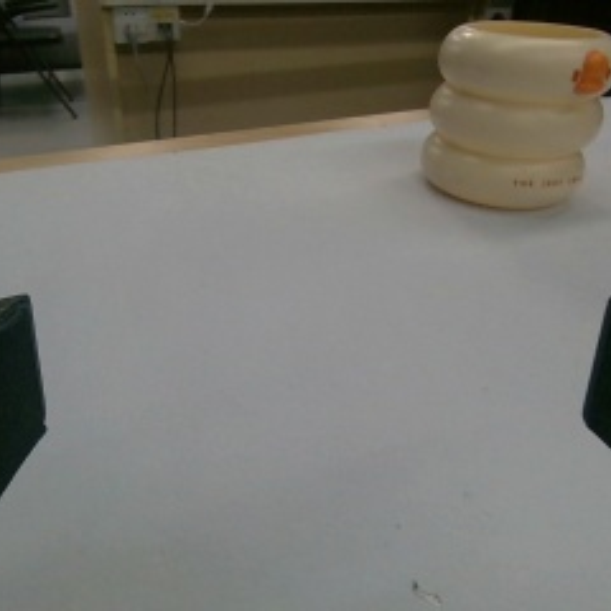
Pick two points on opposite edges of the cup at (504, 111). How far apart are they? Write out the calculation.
True span ≈ 9.9 cm
Edge pixels: (431, 100), (599, 127)
Span in pixels = √((599 - 431)² + (127 - 100)²) = 170 px
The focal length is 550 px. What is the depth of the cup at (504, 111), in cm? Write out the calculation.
Depth = focal length · true span / span in pixels = 550 · 9.9 / 170 = 32.0 cm
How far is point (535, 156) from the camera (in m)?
0.327
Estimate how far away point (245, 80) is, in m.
1.556
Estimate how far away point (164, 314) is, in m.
0.253
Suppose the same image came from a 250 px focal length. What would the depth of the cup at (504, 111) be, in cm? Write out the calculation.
Depth = focal length · true span / span in pixels = 250 · 9.9 / 170 = 14.6 cm
